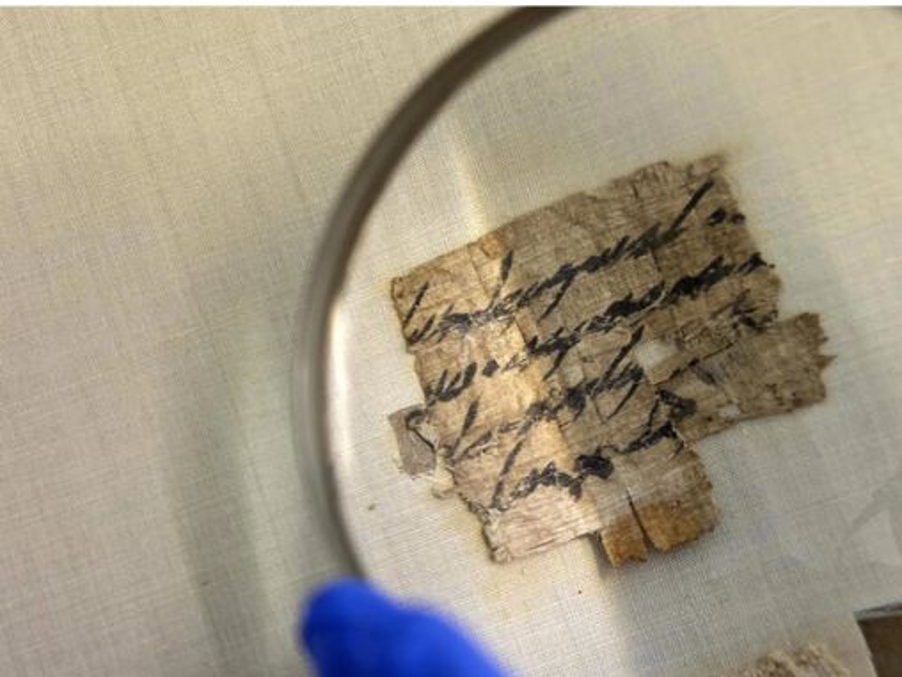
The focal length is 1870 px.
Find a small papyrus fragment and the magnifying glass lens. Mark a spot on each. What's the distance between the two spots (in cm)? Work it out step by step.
Small papyrus fragment: pixel (601, 363), depth ~ 20.9 cm
Magnifying glass lens: pixel (730, 340), depth ~ 20.7 cm
Offset in the image plane ~ 1.5 cm
Depth offset = 20.9 - 20.7 = 0.2 cm
Straight-line distance = sqrt(offset in the image plane**2 + depth offset**2) = sqrt(1.5**2 + 0.2**2) = 1.5 cm
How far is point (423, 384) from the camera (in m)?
0.207
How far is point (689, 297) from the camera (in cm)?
20.7
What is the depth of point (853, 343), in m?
0.204
